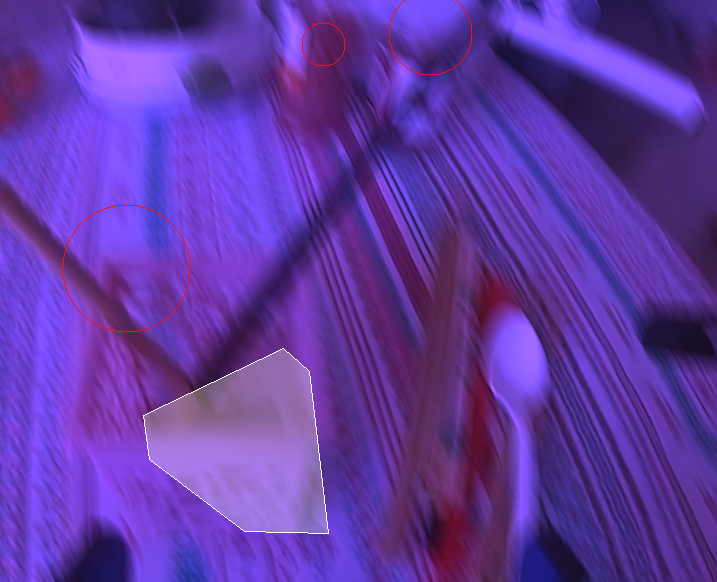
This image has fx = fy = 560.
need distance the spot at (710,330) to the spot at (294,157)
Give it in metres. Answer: 0.309 m
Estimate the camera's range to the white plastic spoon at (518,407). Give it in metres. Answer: 0.273 m
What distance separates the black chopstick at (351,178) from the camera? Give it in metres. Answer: 0.180 m
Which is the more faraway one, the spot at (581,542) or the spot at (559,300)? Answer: the spot at (559,300)
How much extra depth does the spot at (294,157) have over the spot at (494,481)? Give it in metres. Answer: 0.156 m
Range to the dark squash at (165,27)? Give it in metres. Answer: 0.372 m
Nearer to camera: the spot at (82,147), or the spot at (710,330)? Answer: the spot at (710,330)
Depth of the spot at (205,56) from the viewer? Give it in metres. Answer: 0.377 m
